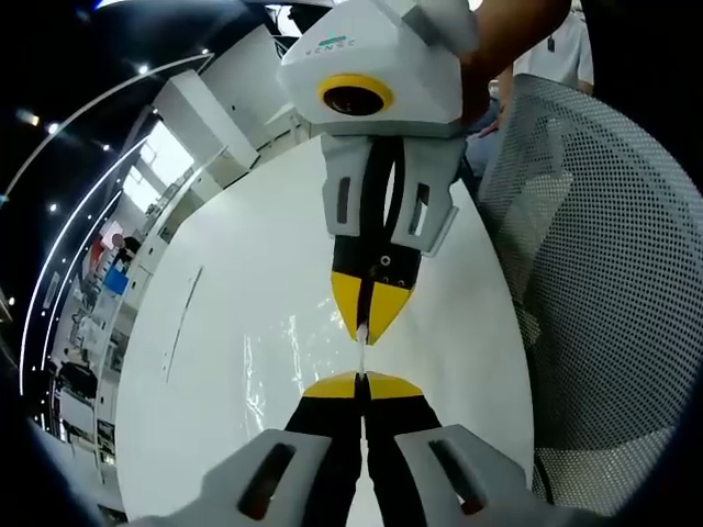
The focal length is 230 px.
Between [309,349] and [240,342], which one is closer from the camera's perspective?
[309,349]

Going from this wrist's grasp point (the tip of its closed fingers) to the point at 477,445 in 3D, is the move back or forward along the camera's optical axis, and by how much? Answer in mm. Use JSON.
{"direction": "back", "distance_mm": 80}

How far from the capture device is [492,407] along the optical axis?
0.432ft

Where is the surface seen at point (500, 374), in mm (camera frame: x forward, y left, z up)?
(144, -113, -88)

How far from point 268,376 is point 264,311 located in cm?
9.5

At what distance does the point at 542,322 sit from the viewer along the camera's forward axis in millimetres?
158

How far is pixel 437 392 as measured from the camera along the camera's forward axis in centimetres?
16.0

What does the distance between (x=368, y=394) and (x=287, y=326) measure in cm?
20.0

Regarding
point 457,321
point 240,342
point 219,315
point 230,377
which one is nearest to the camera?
point 457,321

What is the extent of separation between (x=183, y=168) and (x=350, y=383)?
5.129 m

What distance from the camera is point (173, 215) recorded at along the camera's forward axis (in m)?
2.384

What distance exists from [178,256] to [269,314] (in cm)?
66.5

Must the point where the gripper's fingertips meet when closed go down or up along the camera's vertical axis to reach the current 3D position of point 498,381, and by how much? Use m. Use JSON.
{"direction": "down", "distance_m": 0.042}

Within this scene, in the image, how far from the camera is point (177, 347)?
0.357 m

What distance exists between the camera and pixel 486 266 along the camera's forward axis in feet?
0.664

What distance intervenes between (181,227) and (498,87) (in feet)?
5.259

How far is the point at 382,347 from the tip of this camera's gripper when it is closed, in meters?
0.088

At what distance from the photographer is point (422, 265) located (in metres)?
0.236

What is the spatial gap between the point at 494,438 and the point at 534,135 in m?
0.257

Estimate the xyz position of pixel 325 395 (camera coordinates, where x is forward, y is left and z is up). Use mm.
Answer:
(85, 13, -55)

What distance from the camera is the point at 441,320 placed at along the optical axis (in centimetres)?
19.5

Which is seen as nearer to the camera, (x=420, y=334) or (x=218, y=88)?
(x=420, y=334)

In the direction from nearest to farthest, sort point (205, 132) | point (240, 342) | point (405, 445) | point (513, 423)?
1. point (405, 445)
2. point (513, 423)
3. point (240, 342)
4. point (205, 132)

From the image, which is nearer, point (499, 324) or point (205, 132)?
point (499, 324)

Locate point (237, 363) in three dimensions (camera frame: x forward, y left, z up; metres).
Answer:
(0.264, 0.162, -0.134)

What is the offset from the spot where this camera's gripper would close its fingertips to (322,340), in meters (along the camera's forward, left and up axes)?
(0.111, 0.035, -0.030)

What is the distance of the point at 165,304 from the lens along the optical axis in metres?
0.503
